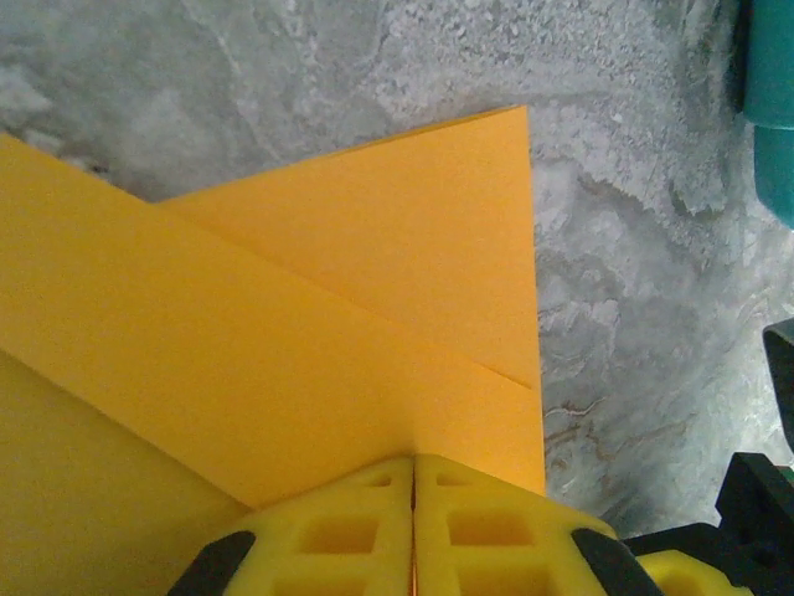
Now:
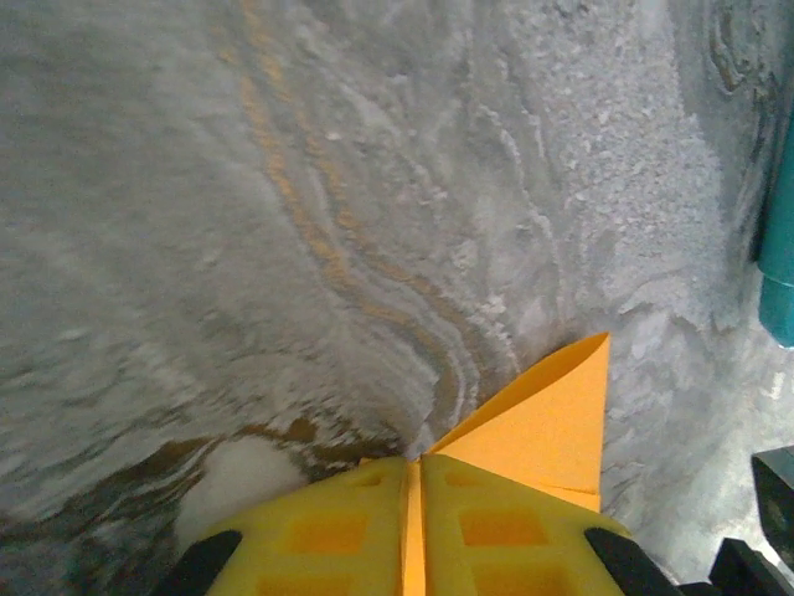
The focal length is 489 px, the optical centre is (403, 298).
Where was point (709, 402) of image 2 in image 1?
[694, 321]
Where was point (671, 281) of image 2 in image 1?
[563, 113]
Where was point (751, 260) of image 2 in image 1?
[732, 105]
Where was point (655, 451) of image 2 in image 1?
[603, 391]
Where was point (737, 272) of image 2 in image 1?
[709, 122]
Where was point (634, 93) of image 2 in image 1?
out of view
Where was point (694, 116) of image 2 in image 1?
out of view
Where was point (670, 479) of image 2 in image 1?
[644, 430]
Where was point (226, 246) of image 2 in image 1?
out of view
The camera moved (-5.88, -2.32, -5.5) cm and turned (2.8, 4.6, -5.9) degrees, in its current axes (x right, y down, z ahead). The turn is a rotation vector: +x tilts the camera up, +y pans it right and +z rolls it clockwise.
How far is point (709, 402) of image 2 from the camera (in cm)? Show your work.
Same point in image 1: (694, 321)
Lens distortion: small
With the camera's turn undone = (694, 321) rotated by (-2.8, -4.6, 5.9) degrees = (640, 370)
Parallax in x = 640 - 709 = -69 px
Pixels from centre = 640 - 403 = 237 px
Depth = (focal length * move right - pixels from centre * move ahead) / parallax = (489 * (-5.88) - 237 * (-5.5)) / (-69) = (-2875.32 - (-1303.5)) / (-69) = -1571.82 / (-69) = 22.8 cm
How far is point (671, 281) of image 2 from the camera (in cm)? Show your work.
Same point in image 1: (563, 113)
Lens distortion: small
With the camera's turn undone = (563, 113) rotated by (-2.8, -4.6, 5.9) degrees = (535, 158)
Parallax in x = 535 - 671 = -136 px
Pixels from centre = 535 - 403 = 132 px
Depth = (focal length * move right - pixels from centre * move ahead) / parallax = (489 * (-5.88) - 132 * (-5.5)) / (-136) = (-2875.32 - (-726)) / (-136) = -2149.32 / (-136) = 15.8 cm
